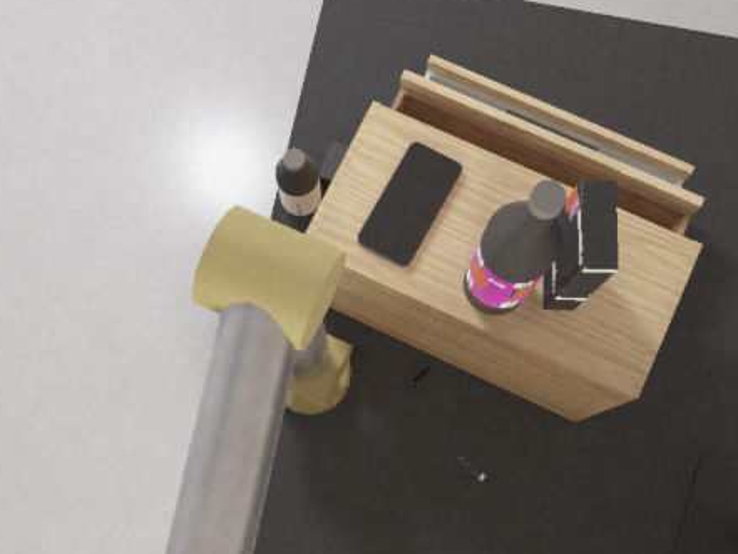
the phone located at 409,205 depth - 41.3 inches
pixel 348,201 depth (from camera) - 41.6 inches
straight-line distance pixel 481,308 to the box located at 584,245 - 7.4 inches
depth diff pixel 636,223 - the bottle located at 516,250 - 9.2 inches
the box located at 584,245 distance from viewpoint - 33.6 inches
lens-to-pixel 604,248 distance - 33.6 inches
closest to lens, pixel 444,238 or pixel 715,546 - pixel 444,238
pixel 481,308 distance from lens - 39.7 inches
